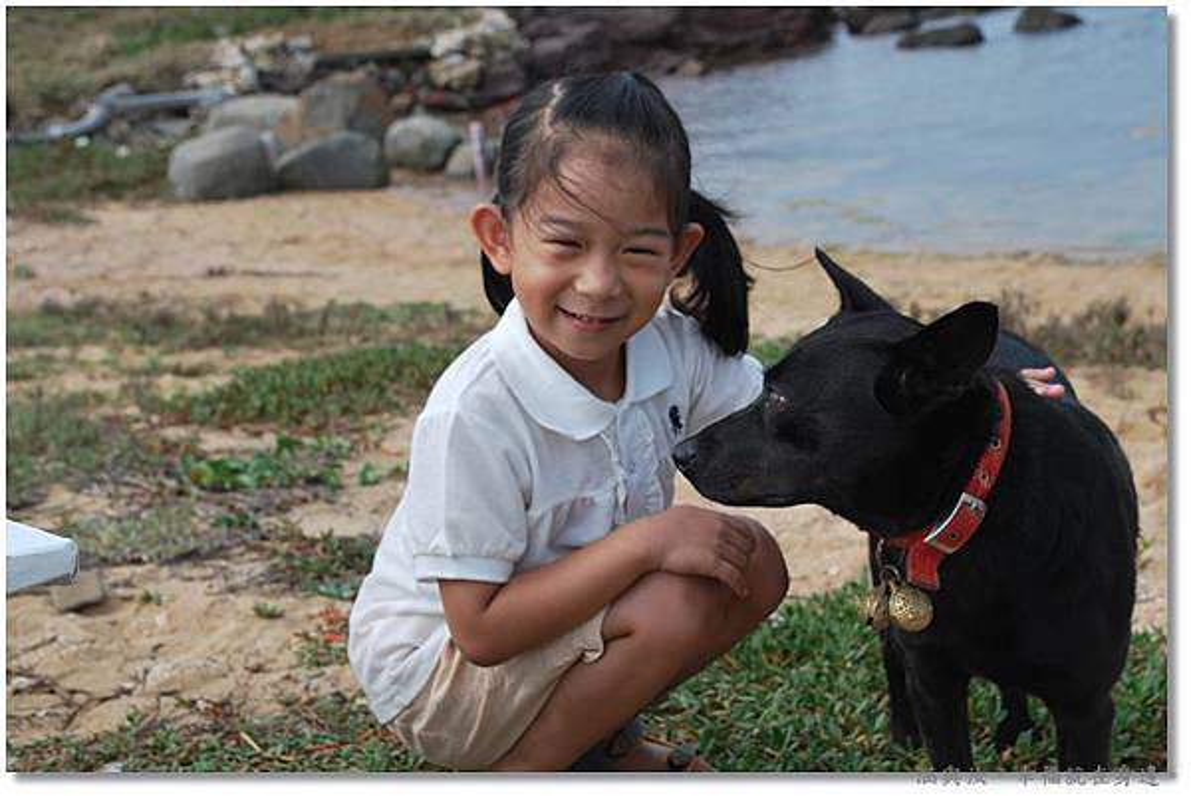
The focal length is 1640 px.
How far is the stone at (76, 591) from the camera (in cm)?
435.2
